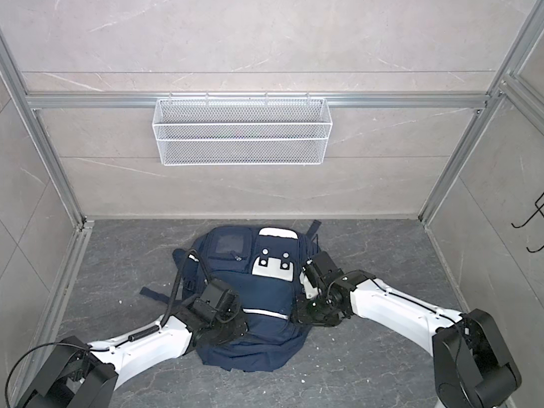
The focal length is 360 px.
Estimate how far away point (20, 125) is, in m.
0.958
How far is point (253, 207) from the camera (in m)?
1.242
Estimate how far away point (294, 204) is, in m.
1.231
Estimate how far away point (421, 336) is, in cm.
53.2
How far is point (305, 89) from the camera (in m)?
0.931
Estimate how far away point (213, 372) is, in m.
0.896
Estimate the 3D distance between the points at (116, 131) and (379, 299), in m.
0.822
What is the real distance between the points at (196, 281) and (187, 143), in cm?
38.2
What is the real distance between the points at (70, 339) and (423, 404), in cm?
79.5
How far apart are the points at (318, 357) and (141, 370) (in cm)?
51.6
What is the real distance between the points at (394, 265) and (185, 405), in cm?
72.9
